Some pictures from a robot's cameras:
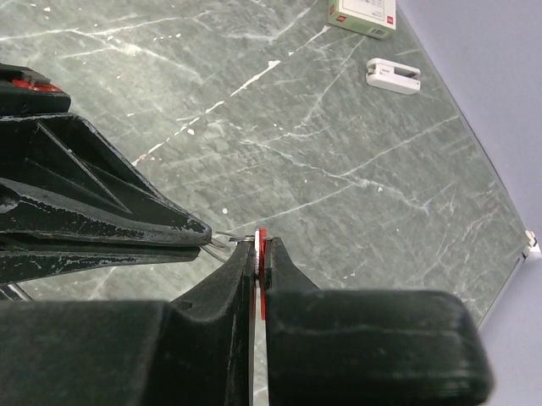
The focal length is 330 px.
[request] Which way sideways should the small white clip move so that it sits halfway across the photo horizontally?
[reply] left
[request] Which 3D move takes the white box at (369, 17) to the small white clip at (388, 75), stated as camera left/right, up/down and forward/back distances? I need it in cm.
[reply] right 3.6 cm, down 8.5 cm, forward 2.1 cm
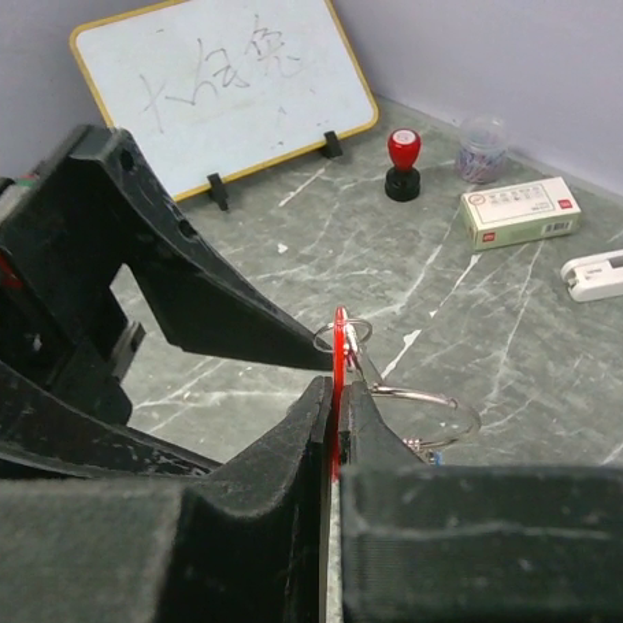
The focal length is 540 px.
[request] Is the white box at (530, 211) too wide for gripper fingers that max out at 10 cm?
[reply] no
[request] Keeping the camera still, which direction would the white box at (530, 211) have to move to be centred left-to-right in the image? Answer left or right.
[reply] left
